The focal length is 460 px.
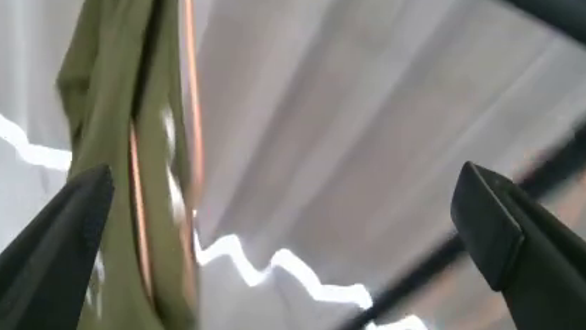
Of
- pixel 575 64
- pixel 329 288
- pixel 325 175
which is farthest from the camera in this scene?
pixel 329 288

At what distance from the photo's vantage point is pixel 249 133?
3.589 ft

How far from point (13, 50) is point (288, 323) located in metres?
1.025

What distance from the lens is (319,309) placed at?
4.448 ft

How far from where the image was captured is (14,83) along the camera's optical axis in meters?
1.142

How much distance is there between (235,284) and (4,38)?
87.7cm

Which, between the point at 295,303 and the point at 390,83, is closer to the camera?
the point at 390,83

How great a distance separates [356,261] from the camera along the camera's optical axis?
1.299 metres

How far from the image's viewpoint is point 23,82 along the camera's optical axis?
1.132 metres

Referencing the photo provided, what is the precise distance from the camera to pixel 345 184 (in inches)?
44.53

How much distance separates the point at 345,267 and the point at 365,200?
10.70 inches

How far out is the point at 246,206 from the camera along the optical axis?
49.18 inches

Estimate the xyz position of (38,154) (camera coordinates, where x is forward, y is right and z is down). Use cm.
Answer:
(128.1, -75.4, -3.4)

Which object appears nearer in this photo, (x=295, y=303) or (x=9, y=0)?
(x=9, y=0)

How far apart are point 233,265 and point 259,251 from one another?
86mm

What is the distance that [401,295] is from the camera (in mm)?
382

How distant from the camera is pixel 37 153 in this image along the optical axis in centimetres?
128.0

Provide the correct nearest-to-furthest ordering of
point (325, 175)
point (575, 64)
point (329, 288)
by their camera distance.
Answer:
point (575, 64)
point (325, 175)
point (329, 288)

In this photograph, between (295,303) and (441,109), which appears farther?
(295,303)

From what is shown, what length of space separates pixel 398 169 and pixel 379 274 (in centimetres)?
38.9

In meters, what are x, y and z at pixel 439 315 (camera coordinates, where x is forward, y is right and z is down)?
(1.373, 0.433, 0.447)

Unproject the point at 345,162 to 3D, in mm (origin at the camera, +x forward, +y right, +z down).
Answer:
(1088, 119, -5)

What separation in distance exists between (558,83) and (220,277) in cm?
93.1
